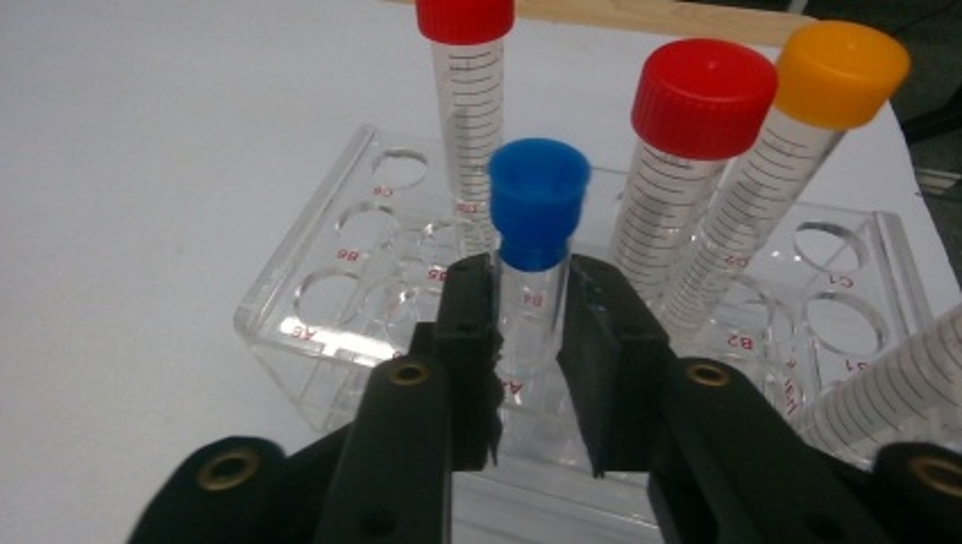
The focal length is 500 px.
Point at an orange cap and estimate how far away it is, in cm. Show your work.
Location: (842, 62)
Endpoints: (786, 49), (885, 98)
Span in the image = sqrt((885 - 786)**2 + (98 - 49)**2) = 110 px
True span ~ 1.9 cm
Depth = focal length * true span / span in the image = 500 * 1.9 / 110 = 8.6 cm
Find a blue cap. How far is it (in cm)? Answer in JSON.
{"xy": [538, 171], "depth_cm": 6.6}
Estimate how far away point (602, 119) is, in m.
0.273
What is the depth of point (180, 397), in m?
0.179
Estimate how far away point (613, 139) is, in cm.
26.3
